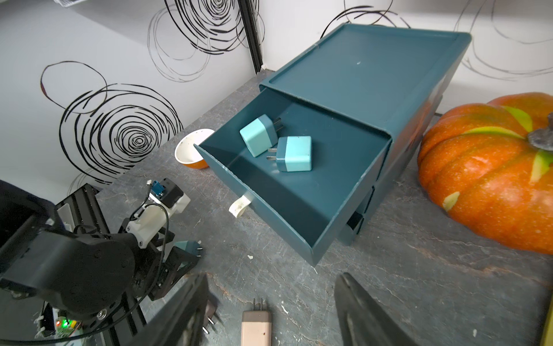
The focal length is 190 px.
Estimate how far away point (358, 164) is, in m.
0.240
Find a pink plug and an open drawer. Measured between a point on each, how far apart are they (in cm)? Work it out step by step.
Pink plug: at (256, 328), depth: about 27.2 cm
Open drawer: at (299, 215), depth: about 22.4 cm
Gap across the image: about 16.7 cm
Depth gap = 27.2 - 22.4 = 4.8 cm
Straight-line distance = sqrt(gap across the image^2 + depth gap^2) = sqrt(16.7^2 + 4.8^2) = 17.4 cm
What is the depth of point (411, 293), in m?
0.281
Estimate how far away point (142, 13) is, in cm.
51.8
